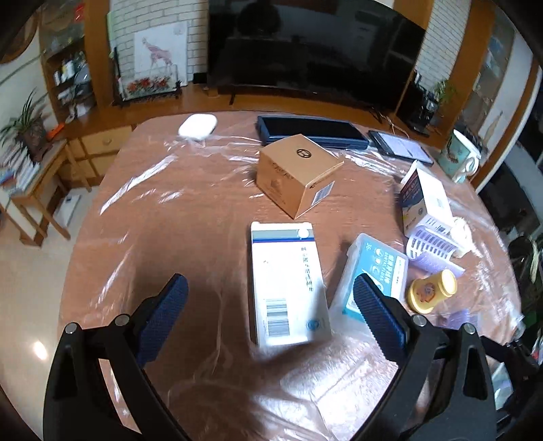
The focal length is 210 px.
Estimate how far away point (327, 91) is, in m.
1.025
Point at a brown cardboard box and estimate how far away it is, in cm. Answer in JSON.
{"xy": [297, 170], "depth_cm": 16.6}
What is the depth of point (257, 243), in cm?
15.7
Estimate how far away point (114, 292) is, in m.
0.131
